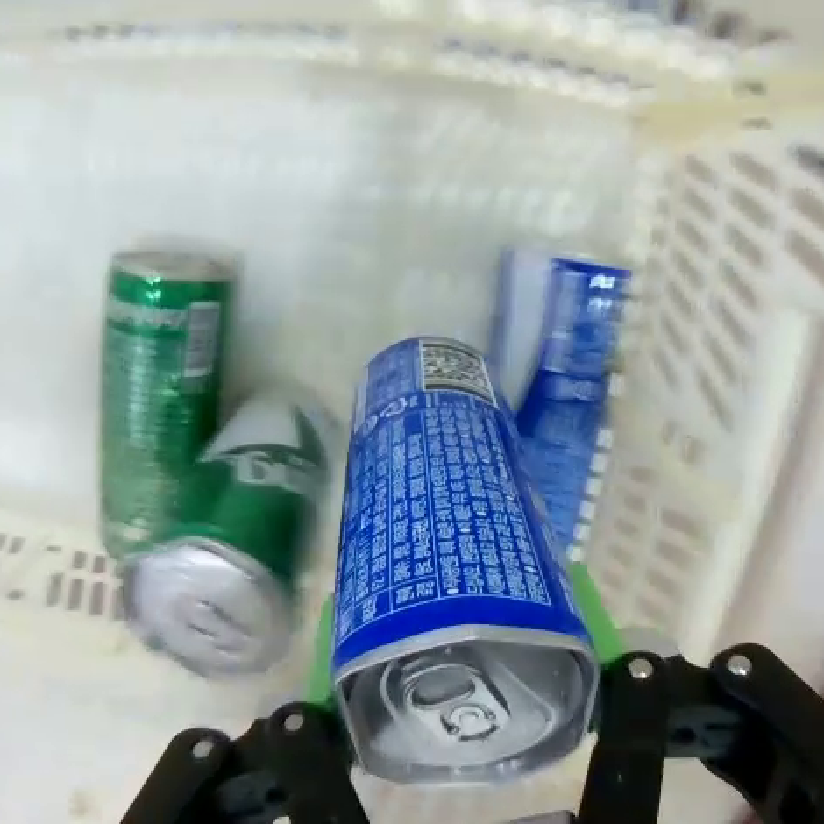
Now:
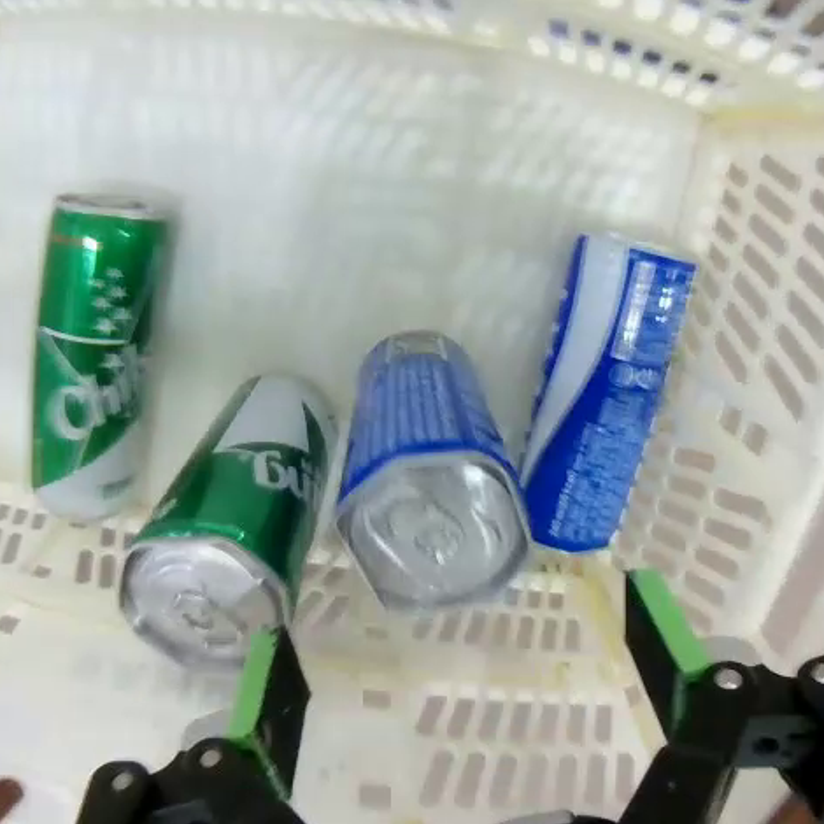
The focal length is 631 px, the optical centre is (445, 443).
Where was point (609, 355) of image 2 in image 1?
[543, 367]
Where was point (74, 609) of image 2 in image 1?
[44, 630]
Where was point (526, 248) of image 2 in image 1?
[464, 265]
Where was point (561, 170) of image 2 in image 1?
[496, 186]
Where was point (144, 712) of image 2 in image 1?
[100, 725]
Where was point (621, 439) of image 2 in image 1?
[563, 452]
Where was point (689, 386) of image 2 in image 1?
[631, 398]
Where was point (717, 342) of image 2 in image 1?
[655, 352]
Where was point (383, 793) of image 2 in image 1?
hidden
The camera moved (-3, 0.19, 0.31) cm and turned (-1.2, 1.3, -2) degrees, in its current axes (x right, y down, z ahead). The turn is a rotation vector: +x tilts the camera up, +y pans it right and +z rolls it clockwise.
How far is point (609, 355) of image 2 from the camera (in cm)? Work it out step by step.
In image 1: (543, 367)
Lens distortion: small
With the camera's turn undone = (543, 367) rotated by (1.2, -1.3, 2) degrees = (531, 357)
Shift in x = 531 - 609 = -78 px
Pixels from centre = 531 - 445 = 86 px
Depth = (focal length * move right - pixels from centre * move ahead) / shift = (631 * (-3) - 86 * 0.31) / (-78) = (-1893 - 26.66) / (-78) = -1919.66 / (-78) = 24.6 cm
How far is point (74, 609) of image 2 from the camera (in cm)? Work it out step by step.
In image 1: (44, 630)
Lens distortion: too large to triangulate
Estimated depth ≈ 21.9 cm
